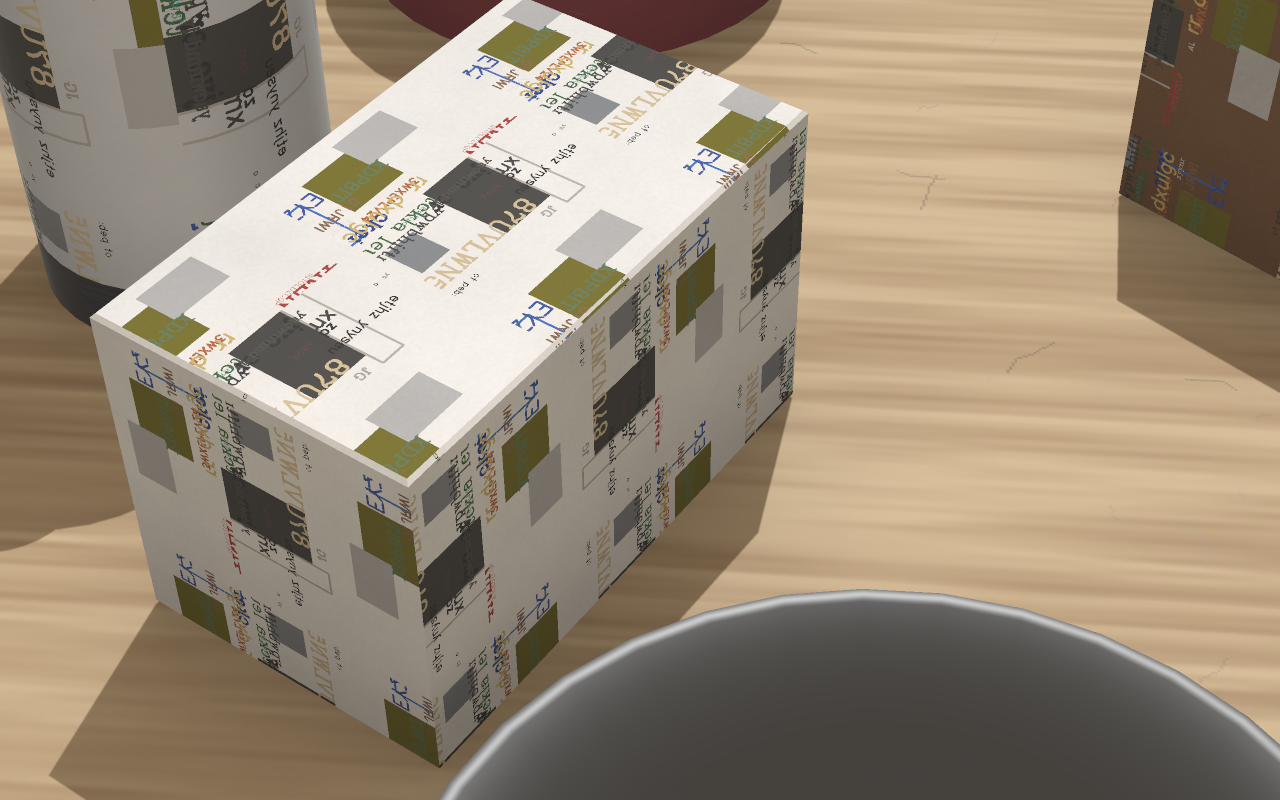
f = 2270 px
The box at 460,364 and point 930,555: distance?
Answer:
~0.115 meters
how far away is point 53,321 from point 139,521
Answer:
~0.090 meters
How far away from the viewer does the box at 460,364 sit?
Answer:
~0.370 meters
Less than 1 meter from the camera: is that where point 930,555 is? Answer yes or no.
Answer:
yes
camera distance: point 673,136 less than point 1274,239? Answer yes or no.
Answer:
yes
For this image, determine the depth of point 53,321.
Answer:
~0.489 meters
What depth would a depth sensor at the camera report for point 606,32?
Answer:
~0.437 meters
